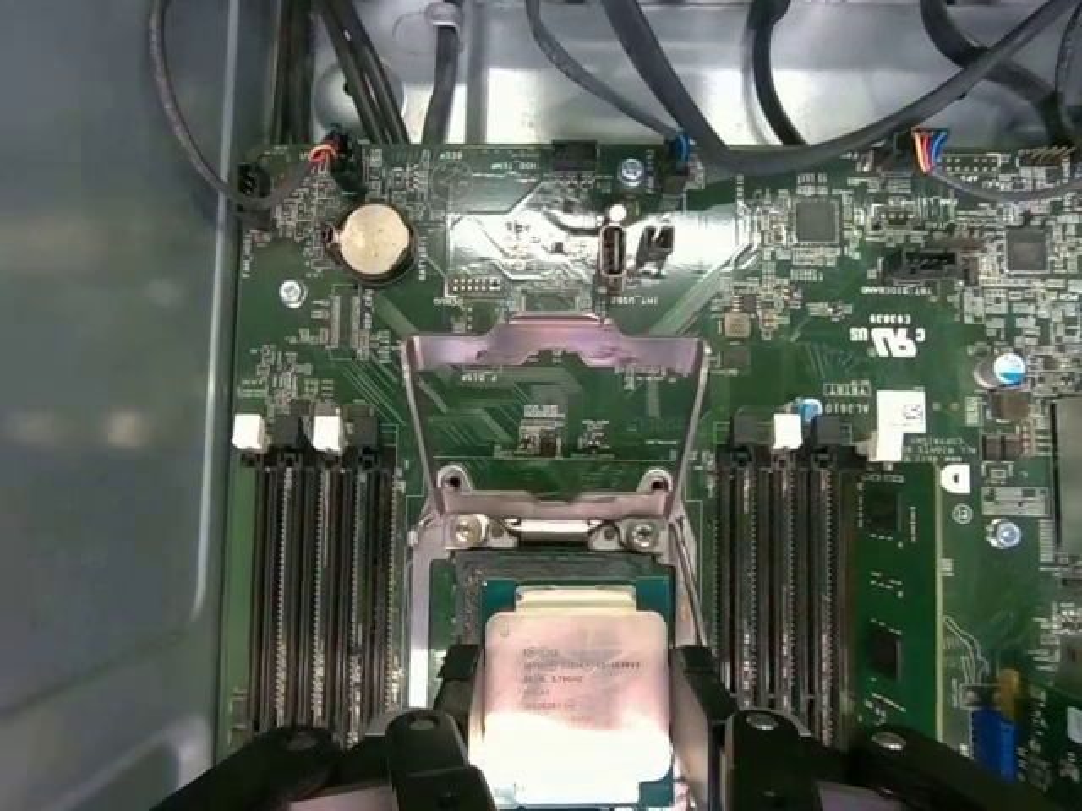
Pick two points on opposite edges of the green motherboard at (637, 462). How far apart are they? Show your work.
Real span ≈ 21.8 cm
Edge pixels: (235, 443), (1069, 484)
Span in pixels = √((1069 - 235)² + (484 - 443)²) = 835 px
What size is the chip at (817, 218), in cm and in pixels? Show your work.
Real span ≈ 1.3 cm
Edge pixels: (817, 198), (817, 242)
Span in pixels = 242 - 198 = 44 px
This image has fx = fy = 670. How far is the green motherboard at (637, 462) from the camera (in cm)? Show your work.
Distance from the camera = focal length × real span / span in pixels = 670 × 21.8 / 835 = 17.5 cm
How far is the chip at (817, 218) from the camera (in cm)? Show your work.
Distance from the camera = focal length × real span / span in pixels = 670 × 1.3 / 44 = 19.8 cm
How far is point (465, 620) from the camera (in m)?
0.168
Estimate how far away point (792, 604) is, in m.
0.176
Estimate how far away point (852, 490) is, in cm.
17.2
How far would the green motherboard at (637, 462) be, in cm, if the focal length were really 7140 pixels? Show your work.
Distance from the camera = focal length × real span / span in pixels = 7140 × 21.8 / 835 = 186.4 cm
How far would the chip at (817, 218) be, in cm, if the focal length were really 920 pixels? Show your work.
Distance from the camera = focal length × real span / span in pixels = 920 × 1.3 / 44 = 27.2 cm
